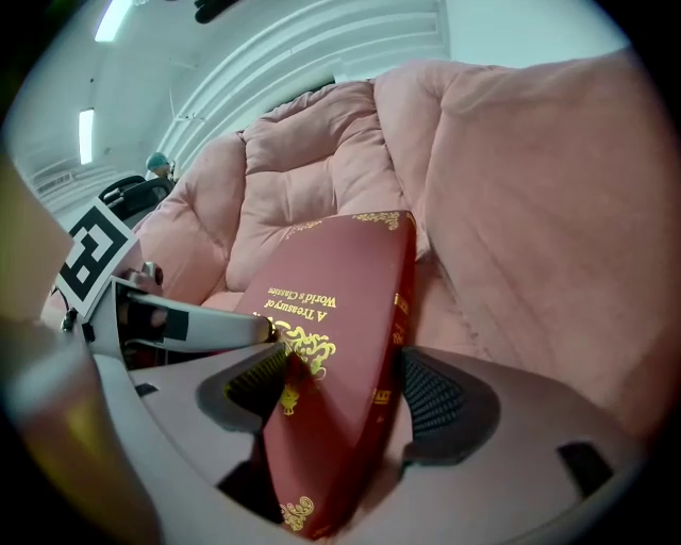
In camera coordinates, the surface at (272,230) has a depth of 296 millimetres.
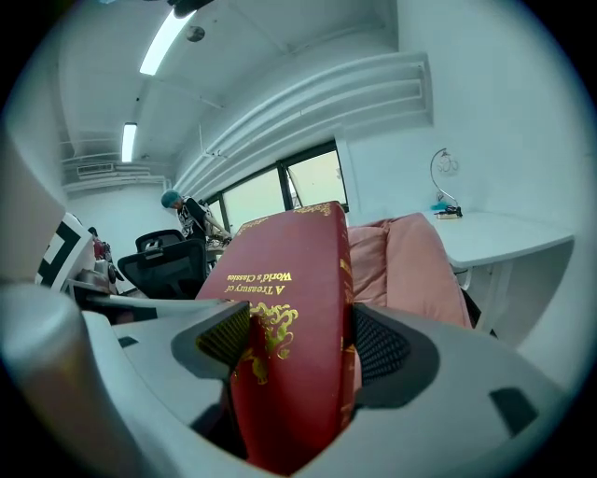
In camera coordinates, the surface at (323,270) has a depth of 98 millimetres.
